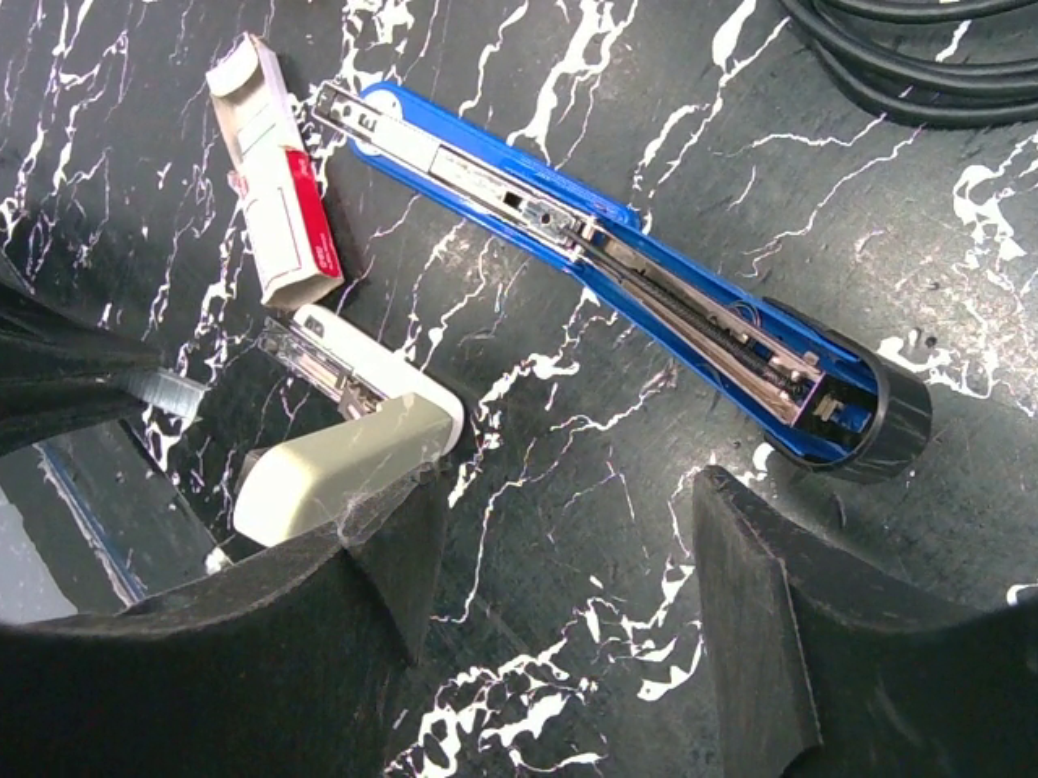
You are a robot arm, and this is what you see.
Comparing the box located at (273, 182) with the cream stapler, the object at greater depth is the box.
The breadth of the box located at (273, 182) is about thirty-six millimetres.
